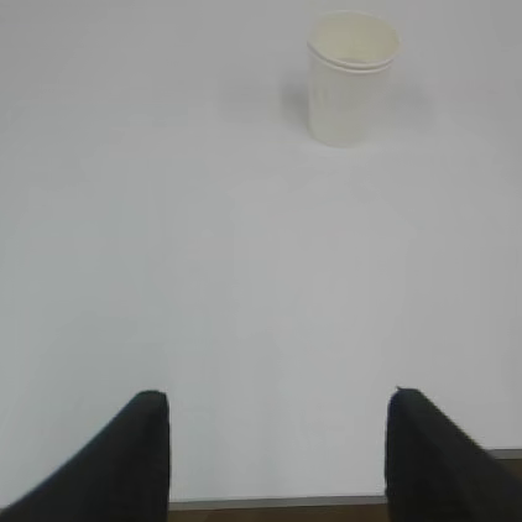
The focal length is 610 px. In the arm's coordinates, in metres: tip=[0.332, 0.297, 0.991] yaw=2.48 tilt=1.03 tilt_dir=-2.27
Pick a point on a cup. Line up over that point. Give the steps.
Cup: pixel (351, 76)
Spot straight below the gripper: below the picture
Error right in the picture ≈ 0.068 m
Error up in the picture ≈ 0.347 m
Picture right, in the arm's axes = (cos(yaw), sin(yaw)) = (cos(2.48), sin(2.48)) = (-0.789, 0.614)
Picture up, in the arm's axes = (-sin(yaw), cos(yaw)) = (-0.614, -0.789)
Move = error right × picture right + error up × picture up = 0.068 × (-0.789, 0.614) + 0.347 × (-0.614, -0.789) = (-0.267, -0.232) m
Goal = tip + move = (0.332, 0.297) + (-0.267, -0.232) = (0.065, 0.065) m
Length of the move = √((-0.267)² + (-0.232)²) = 0.354 m
Lined up already (within 0.02 m)? 0.354 ≥ 0.02, so no
